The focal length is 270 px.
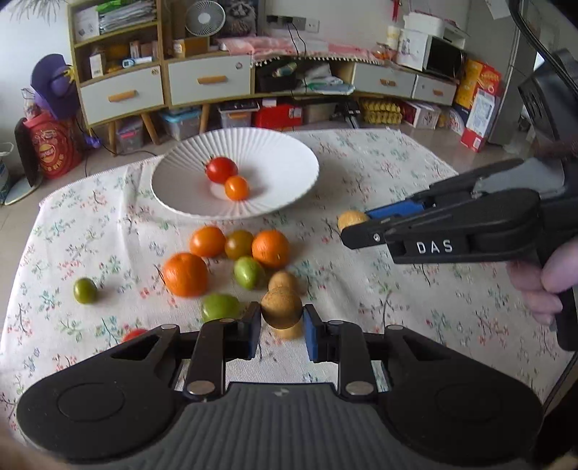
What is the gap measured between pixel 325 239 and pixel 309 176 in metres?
0.079

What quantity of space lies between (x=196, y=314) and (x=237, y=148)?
0.258 m

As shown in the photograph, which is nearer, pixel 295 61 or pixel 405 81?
pixel 295 61

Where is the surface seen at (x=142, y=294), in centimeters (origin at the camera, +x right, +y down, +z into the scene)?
(-13.7, 4.6, 24.0)

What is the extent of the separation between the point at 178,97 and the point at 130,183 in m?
0.855

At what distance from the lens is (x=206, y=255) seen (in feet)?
0.878

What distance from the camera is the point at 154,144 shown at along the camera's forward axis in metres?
1.125

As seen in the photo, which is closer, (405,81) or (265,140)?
(265,140)

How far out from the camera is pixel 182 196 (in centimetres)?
30.3

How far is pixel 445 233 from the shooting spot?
0.343 feet

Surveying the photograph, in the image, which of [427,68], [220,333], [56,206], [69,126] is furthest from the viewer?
[427,68]

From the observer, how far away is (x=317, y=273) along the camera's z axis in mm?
268

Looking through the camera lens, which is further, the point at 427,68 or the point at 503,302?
the point at 427,68

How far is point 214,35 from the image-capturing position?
974mm

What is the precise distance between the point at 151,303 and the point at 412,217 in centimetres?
23.1

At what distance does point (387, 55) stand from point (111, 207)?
67.55 inches

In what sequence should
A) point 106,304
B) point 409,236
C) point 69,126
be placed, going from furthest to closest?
1. point 69,126
2. point 106,304
3. point 409,236

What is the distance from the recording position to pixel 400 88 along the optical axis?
128.9 cm

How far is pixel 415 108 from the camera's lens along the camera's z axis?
56.26 inches

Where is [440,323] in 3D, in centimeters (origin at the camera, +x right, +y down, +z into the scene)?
(16.3, 7.7, 23.2)

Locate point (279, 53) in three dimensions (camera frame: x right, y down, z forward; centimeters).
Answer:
(-0.6, -86.9, 97.8)

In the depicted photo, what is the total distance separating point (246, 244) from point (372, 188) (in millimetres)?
220

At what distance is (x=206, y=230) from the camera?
26.5cm
